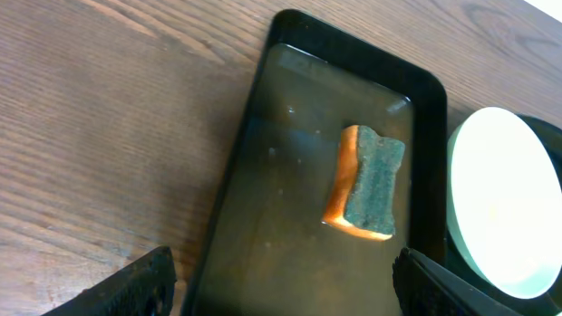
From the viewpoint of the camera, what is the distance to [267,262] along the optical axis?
224 millimetres

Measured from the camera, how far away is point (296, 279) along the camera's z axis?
227 mm

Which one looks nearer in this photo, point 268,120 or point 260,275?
point 260,275

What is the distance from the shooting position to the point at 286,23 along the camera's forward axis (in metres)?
0.27

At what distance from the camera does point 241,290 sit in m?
0.21

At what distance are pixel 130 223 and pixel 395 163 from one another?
214 millimetres

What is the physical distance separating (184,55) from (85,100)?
3.36 inches

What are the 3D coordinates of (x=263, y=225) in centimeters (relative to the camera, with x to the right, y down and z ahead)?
(-1.4, 5.3, 23.2)

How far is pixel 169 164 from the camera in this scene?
225mm

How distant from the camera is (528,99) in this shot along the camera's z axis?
40.4cm

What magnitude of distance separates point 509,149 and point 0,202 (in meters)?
0.45

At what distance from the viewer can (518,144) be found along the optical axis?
0.32 m

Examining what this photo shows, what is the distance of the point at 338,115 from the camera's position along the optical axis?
287 millimetres

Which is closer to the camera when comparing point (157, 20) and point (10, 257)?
point (10, 257)

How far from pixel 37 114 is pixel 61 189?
58 millimetres

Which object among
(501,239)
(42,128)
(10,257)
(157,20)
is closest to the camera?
(10,257)

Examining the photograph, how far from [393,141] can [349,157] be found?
0.04 metres

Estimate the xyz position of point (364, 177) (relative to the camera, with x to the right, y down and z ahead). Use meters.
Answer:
(0.069, 0.016, 0.241)

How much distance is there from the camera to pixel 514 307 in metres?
0.28

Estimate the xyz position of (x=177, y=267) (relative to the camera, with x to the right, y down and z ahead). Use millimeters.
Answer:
(-72, 77, 205)

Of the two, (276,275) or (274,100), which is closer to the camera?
(276,275)

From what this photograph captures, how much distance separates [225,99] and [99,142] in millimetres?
102

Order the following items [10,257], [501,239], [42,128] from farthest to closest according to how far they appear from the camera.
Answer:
[501,239]
[42,128]
[10,257]
